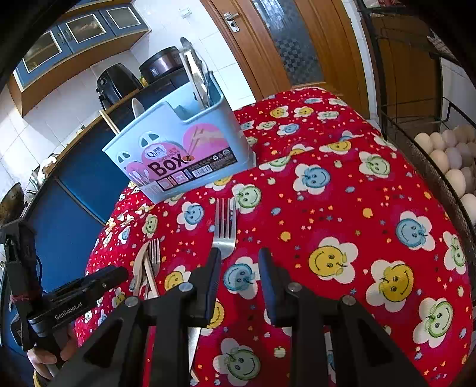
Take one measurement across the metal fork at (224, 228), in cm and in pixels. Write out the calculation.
True span ~ 2.4 cm
Opposite edges: (214, 228), (236, 228)
Apparent span = 236 - 214 = 22 px
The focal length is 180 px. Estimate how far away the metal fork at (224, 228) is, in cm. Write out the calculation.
Depth = focal length * true span / apparent span = 180 * 2.4 / 22 = 19.6 cm
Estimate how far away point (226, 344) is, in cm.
11.2
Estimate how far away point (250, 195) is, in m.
0.20
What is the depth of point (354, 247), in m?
0.11
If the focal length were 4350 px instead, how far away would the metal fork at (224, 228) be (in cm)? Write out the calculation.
Depth = focal length * true span / apparent span = 4350 * 2.4 / 22 = 474.5 cm
